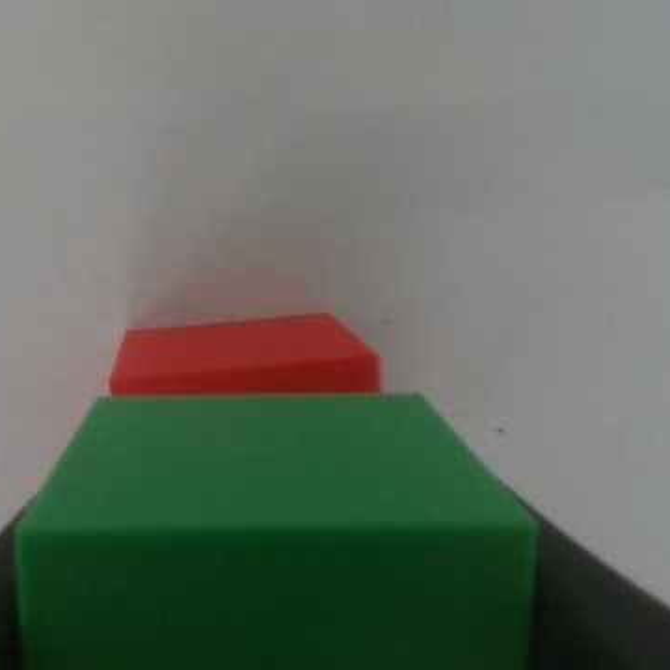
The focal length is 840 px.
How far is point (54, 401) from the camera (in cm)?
19.5
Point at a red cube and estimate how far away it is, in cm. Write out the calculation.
Location: (242, 354)
Opposite edges: (117, 355), (374, 352)
Span in pixels = √((374 − 117)² + (355 − 352)²) = 257 px
Actual span ≈ 5.3 cm
Depth = focal length × actual span / span in pixels = 840 × 5.3 / 257 = 17.3 cm
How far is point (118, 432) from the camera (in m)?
0.122
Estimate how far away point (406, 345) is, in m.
0.199
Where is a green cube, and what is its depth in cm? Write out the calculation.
Location: (274, 531)
Opposite edges: (15, 532), (536, 532)
Span in pixels = 536 − 15 = 521 px
Actual span ≈ 5.7 cm
Depth = focal length × actual span / span in pixels = 840 × 5.7 / 521 = 9.2 cm
